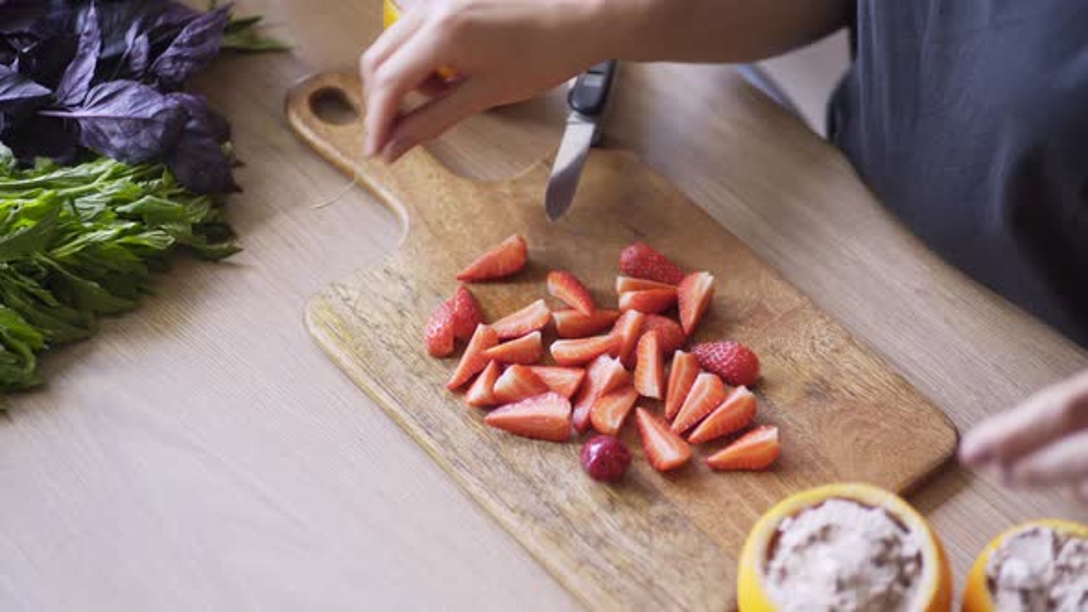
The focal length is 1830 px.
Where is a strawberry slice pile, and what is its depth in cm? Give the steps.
Position in the image: (605, 365)
Edges: (432, 314), (775, 428)
Size in the image = sqrt((775 - 432)^2 + (428 - 314)^2) = 361 px
Actual size: about 16.7 cm
Depth = focal length * actual size / size in the image = 1830 * 16.7 / 361 = 84.7 cm
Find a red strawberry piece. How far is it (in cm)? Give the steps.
Position in the image: (535, 417)
Edges: (484, 417), (568, 417)
Size in the image = 568 - 484 = 84 px
Actual size: about 3.8 cm
Depth = focal length * actual size / size in the image = 1830 * 3.8 / 84 = 82.8 cm
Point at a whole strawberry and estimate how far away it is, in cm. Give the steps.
Position in the image: (729, 362)
Edges: (692, 347), (758, 375)
Size in the image = sqrt((758 - 692)^2 + (375 - 347)^2) = 72 px
Actual size: about 3.3 cm
Depth = focal length * actual size / size in the image = 1830 * 3.3 / 72 = 83.9 cm
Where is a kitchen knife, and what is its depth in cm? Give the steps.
Position in the image: (578, 135)
Edges: (552, 220), (603, 61)
Size in the image = sqrt((603 - 552)^2 + (220 - 61)^2) = 167 px
Actual size: about 8.5 cm
Depth = focal length * actual size / size in the image = 1830 * 8.5 / 167 = 93.1 cm
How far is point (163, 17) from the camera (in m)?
0.959
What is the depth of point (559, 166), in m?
0.924
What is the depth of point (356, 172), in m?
0.937
